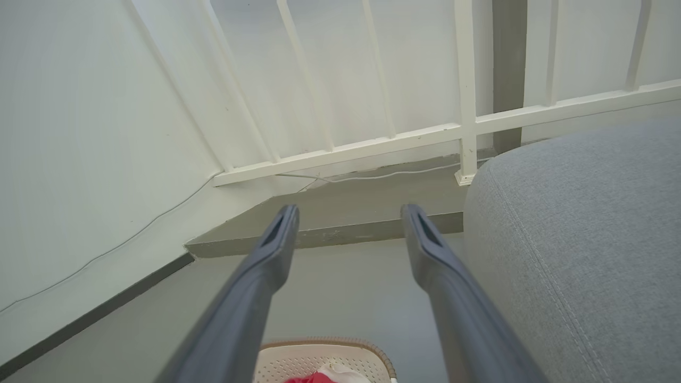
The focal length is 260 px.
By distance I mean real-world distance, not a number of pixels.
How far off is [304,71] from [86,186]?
0.715m

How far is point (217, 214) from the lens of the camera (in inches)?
38.35

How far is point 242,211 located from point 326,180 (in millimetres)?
355

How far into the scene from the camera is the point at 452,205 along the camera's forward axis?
0.707 meters

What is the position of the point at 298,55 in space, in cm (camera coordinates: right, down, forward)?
(-10.3, -34.3, 65.4)

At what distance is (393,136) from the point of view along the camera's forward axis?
2.429ft

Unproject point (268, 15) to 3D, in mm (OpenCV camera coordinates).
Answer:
(-222, -553, 803)

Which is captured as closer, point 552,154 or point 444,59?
point 552,154

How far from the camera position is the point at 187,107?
0.799 meters

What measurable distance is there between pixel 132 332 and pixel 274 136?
30.51 inches

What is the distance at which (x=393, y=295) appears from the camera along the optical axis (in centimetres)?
61.4

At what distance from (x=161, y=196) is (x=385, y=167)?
786 mm

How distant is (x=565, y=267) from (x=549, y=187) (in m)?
0.112

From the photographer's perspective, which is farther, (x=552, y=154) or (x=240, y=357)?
(x=552, y=154)

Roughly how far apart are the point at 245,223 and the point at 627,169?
0.962 meters

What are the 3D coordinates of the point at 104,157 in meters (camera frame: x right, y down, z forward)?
(-0.687, -0.097, 0.734)

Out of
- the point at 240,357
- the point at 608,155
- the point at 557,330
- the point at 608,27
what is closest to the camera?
the point at 240,357

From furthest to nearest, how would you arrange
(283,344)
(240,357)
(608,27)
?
1. (608,27)
2. (283,344)
3. (240,357)

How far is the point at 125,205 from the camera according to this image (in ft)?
2.614

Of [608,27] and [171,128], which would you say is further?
[171,128]

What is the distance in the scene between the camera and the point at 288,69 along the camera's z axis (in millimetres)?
888

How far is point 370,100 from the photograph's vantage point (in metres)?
0.898

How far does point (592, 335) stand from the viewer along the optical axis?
0.182 m
